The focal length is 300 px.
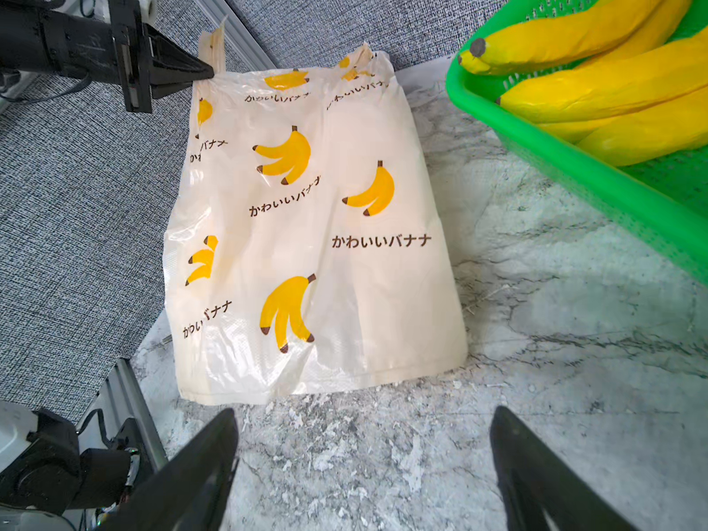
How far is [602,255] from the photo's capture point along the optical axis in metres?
0.227

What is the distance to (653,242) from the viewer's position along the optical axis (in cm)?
19.5

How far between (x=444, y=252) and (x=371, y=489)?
0.633ft

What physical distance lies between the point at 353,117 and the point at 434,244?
0.491 feet

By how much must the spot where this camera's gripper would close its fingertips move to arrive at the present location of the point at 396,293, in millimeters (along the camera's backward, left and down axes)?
(-123, -27, -30)

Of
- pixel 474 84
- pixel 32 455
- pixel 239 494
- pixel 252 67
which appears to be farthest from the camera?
pixel 252 67

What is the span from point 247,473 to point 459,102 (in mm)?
418

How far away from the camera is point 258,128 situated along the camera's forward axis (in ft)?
1.108

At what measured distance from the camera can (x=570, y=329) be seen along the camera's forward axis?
21.8cm

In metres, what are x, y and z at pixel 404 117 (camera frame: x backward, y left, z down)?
(-0.281, -0.049, -0.133)

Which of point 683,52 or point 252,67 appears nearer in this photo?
point 683,52

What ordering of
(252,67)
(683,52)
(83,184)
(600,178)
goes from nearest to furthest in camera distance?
(600,178), (683,52), (83,184), (252,67)

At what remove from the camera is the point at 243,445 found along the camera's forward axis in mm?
359

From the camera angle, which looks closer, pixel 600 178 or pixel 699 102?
pixel 600 178

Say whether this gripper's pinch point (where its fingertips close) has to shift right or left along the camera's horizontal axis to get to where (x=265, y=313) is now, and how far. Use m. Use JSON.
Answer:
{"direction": "left", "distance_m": 0.079}

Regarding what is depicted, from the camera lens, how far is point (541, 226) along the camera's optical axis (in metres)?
0.267

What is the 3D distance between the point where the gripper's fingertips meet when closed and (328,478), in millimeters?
227

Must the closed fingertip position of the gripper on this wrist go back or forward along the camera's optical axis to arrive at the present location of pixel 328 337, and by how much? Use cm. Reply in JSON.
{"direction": "forward", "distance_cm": 12.9}

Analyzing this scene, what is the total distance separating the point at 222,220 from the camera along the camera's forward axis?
30.2 cm

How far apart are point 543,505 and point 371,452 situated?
22.2cm

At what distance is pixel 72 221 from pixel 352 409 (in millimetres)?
684

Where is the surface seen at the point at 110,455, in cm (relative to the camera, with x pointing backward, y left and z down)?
(-43.3, 33.8, 24.7)

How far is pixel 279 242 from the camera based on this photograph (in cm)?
27.8

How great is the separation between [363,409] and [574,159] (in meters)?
0.254

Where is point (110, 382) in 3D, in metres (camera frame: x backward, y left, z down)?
(-0.674, 0.531, 0.237)

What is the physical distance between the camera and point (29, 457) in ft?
1.158

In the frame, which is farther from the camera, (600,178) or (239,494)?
(239,494)
